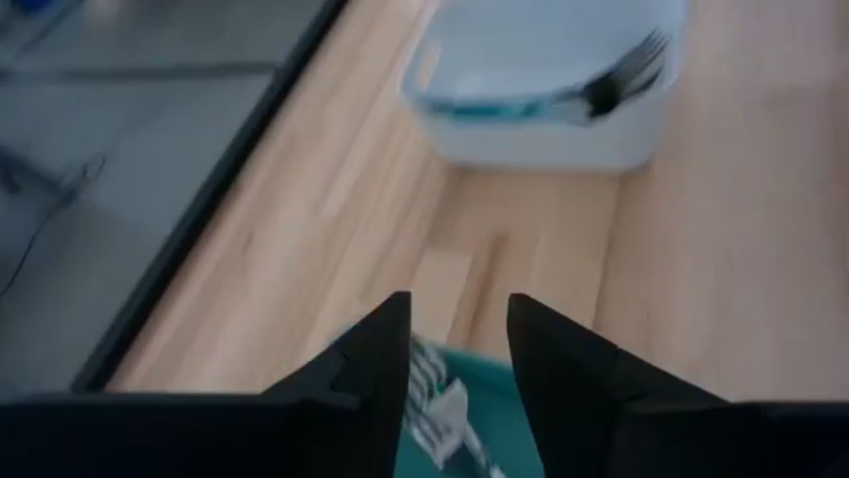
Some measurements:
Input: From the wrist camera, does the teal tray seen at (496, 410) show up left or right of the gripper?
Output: right
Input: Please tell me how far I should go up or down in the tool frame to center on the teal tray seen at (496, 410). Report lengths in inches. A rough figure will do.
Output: down 5
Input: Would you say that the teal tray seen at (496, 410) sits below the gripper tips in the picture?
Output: yes
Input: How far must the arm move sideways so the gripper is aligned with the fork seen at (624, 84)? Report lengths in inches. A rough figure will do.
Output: right 5
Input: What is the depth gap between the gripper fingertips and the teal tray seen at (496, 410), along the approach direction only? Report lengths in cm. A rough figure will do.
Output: 12
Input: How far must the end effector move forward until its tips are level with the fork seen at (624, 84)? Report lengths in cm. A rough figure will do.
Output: 24
